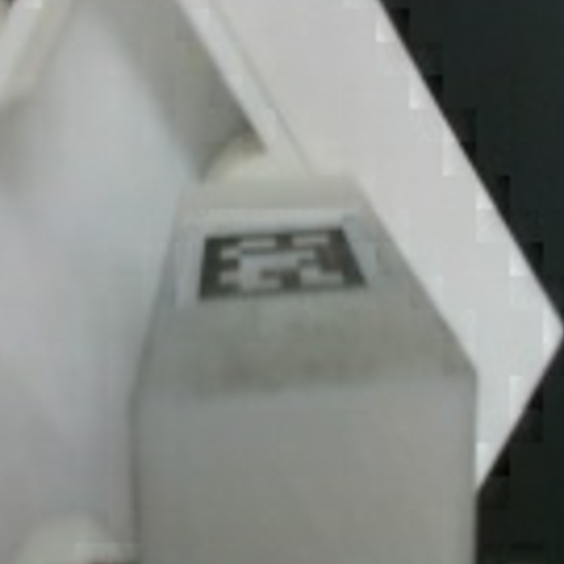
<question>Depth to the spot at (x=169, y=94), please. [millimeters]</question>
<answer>About 142 mm.</answer>
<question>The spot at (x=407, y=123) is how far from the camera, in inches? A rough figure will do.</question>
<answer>About 5 in.</answer>
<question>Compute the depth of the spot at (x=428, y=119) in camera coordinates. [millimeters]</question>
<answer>About 121 mm.</answer>
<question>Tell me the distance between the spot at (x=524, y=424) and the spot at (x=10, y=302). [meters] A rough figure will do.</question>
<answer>About 0.12 m.</answer>
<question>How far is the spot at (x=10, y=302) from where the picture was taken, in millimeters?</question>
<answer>About 147 mm.</answer>
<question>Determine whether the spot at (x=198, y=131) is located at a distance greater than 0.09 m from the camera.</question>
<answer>Yes.</answer>
